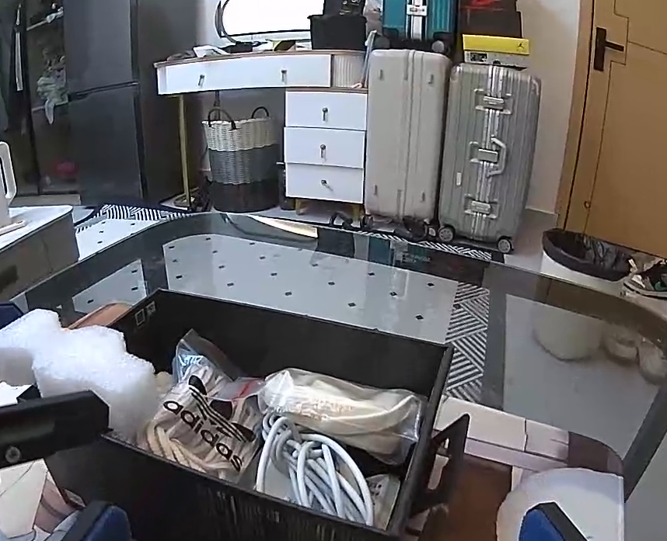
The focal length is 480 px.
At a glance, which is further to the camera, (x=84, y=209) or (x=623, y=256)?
(x=84, y=209)

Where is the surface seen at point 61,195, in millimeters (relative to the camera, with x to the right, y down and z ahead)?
(-1596, -527, 2501)

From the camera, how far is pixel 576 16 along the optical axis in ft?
5.88

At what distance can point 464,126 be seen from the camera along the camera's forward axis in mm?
1730

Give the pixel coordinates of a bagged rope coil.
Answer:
(350,406)

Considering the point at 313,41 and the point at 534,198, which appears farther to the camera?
the point at 534,198

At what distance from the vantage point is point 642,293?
155.9 centimetres

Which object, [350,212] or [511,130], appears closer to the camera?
[511,130]

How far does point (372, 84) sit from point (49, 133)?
6.196ft

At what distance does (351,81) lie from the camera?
1.85 meters

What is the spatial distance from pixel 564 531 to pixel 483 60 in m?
1.94

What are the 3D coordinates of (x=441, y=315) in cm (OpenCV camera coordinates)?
(10.3, 4.1, 44.5)

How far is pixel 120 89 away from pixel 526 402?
2325mm

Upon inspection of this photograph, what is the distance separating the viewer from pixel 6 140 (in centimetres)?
248.5

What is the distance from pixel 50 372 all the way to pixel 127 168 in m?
2.31

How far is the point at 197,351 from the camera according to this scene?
26.0 cm

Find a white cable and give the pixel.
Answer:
(311, 468)

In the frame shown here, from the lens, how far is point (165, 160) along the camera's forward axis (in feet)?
7.52

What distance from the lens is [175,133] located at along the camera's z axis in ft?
7.54
